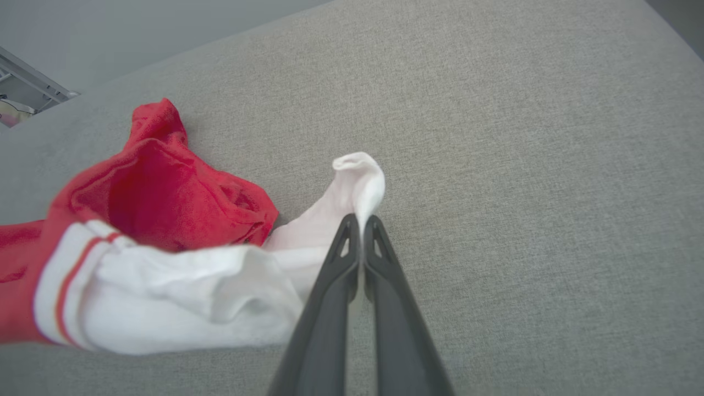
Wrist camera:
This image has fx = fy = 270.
Tell me the distance from the viewpoint to the spot at <186, 100>. [centimeters] Tell me briefly. Answer: 30.6 centimeters, roughly.
Tell me the distance from the viewpoint to the spot at <577, 159>. [centimeters] Tell me briefly. Answer: 18.8 centimeters, roughly.
Tell me the distance from the viewpoint to the spot at <422, 90>. [centimeters] Tell me briefly. Answer: 23.5 centimeters, roughly.
Tell me the distance from the viewpoint to the spot at <457, 215>. [centimeters] Tell me briefly. Answer: 18.9 centimeters, roughly.
Tell me the distance from the viewpoint to the spot at <142, 117>. [centimeters] Tell me briefly. Answer: 24.7 centimeters, roughly.
Tell me the distance from the viewpoint to the spot at <210, 17>. [centimeters] Tell me briefly. Answer: 53.2 centimeters, roughly.
What depth would a depth sensor at the camera report for the spot at <435, 27>? [centimeters] Tell me briefly. Answer: Roughly 26.7 centimeters.
